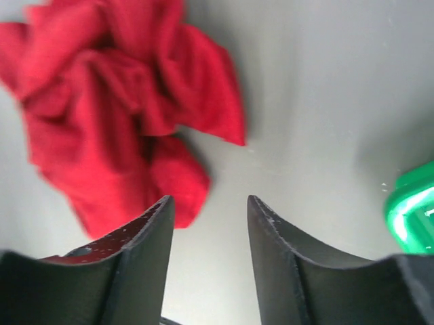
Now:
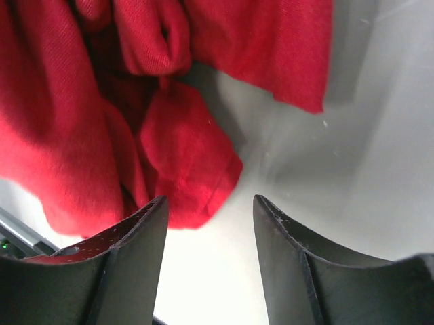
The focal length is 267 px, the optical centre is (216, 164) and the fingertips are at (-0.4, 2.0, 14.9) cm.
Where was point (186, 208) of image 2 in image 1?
[179, 213]
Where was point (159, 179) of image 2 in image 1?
[161, 195]
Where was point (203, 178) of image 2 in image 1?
[189, 190]
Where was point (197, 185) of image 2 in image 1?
[185, 195]
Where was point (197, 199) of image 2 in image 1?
[186, 205]
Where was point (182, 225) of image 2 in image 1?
[176, 225]
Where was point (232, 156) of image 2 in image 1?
[204, 176]
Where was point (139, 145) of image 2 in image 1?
[150, 175]
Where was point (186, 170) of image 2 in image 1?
[177, 187]
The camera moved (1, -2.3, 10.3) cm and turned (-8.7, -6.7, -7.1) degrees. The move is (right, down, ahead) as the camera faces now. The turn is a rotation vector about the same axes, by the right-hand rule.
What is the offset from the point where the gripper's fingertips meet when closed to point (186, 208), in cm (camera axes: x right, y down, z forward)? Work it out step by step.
Same point in image 1: (179, 213)
Lens distortion: small
With the camera's turn undone = (179, 213) rotated by (8.7, 6.7, 7.1) degrees = (208, 169)
Shift in y = 169 - 208 = -39 px
Pixels from centre = 169 - 164 = 5 px
Depth = (focal length · move down - pixels from centre · move ahead) / shift = (267 · (-2.3) - 5 · 10.3) / (-39) = (-614.1 - 51.5) / (-39) = -665.6 / (-39) = 17.1 cm
Right of the camera = (x - centre x) · depth / focal length = (186 - 216) · 17.1 / 267 = -1.9 cm
Down from the camera = (y - centre y) · depth / focal length = (208 - 164) · 17.1 / 267 = 2.8 cm
From the fingertips = (right, down, depth) - fingertips = (-1.9, 2.8, 17.1) - (-0.4, 2.0, 14.9) = (-1.5, 0.8, 2.2) cm
Would the fingertips close on that exact spot? no
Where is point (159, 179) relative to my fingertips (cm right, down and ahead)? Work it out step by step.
Same point in image 1: (161, 195)
Lens distortion: small
With the camera's turn undone = (161, 195) rotated by (8.7, 6.7, 7.1) degrees = (192, 149)
Shift in x = 192 - 159 = 33 px
Pixels from centre = 192 - 216 = -24 px
Depth = (focal length · move right - pixels from centre · move ahead) / shift = (267 · 1 - (-24) · 10.3) / 33 = (267 - (-247.2)) / 33 = 514.2 / 33 = 15.6 cm
Right of the camera = (x - centre x) · depth / focal length = (159 - 216) · 15.6 / 267 = -3.3 cm
Down from the camera = (y - centre y) · depth / focal length = (179 - 164) · 15.6 / 267 = 0.9 cm
From the fingertips = (right, down, depth) - fingertips = (-3.3, 0.9, 15.6) - (-0.4, 2.0, 14.9) = (-2.9, -1.1, 0.7) cm
Would the fingertips close on that exact spot? maybe
